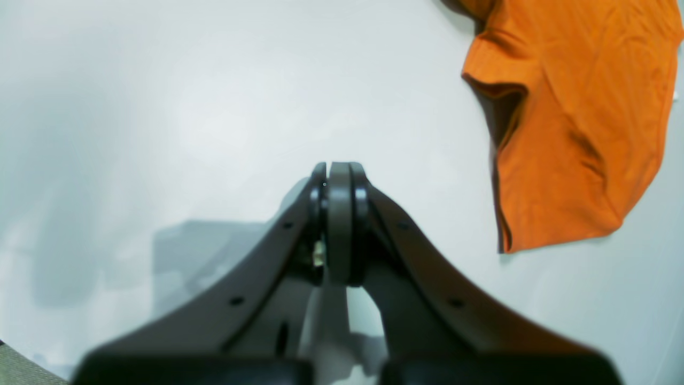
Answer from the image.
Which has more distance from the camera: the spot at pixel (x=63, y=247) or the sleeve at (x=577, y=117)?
sleeve at (x=577, y=117)
